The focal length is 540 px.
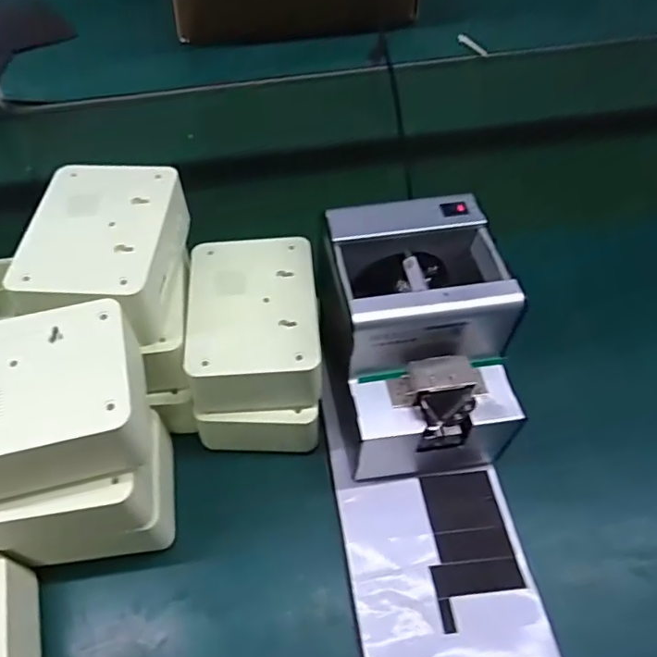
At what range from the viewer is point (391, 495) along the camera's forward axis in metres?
0.449

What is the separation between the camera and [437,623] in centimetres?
39.0

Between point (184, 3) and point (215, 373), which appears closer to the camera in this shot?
point (215, 373)

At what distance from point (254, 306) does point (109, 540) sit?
213 millimetres

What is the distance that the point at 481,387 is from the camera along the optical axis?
1.385ft

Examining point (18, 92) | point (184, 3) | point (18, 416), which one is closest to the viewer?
point (18, 416)

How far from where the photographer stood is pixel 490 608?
1.375 feet

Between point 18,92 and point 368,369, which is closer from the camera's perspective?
point 368,369

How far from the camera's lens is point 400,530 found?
17.00 inches

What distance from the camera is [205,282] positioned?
1.451 feet

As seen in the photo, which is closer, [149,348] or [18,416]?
[18,416]

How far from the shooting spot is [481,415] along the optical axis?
41.1cm

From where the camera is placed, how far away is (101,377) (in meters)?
0.316

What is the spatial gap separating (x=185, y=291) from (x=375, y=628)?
298mm

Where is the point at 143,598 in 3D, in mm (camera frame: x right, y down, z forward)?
(-142, 207, 387)

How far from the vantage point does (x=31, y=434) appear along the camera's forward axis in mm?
290

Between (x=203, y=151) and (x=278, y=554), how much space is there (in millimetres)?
630

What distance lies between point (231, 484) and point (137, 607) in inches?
4.67

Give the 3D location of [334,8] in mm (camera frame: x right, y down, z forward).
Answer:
(5, -518, 938)

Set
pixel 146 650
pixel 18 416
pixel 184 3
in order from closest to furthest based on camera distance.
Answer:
pixel 18 416 < pixel 146 650 < pixel 184 3

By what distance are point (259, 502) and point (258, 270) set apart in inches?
7.60

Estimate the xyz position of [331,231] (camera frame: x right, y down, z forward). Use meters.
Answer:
(0.001, -0.074, 0.431)

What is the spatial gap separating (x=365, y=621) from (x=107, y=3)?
1.101 metres
